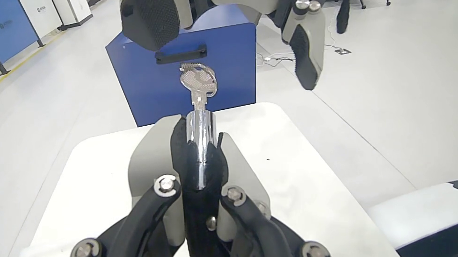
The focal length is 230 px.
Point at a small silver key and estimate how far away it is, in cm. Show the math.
Location: (198, 78)
Edges: (188, 89), (214, 75)
Span in the image = √((214 - 188)² + (89 - 75)²) = 30 px
Actual span ≈ 2.1 cm
Depth = focal length · actual span / span in the image = 230 · 2.1 / 30 = 16.1 cm
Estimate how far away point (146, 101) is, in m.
0.695
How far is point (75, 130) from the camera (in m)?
1.842
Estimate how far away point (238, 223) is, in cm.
8.3
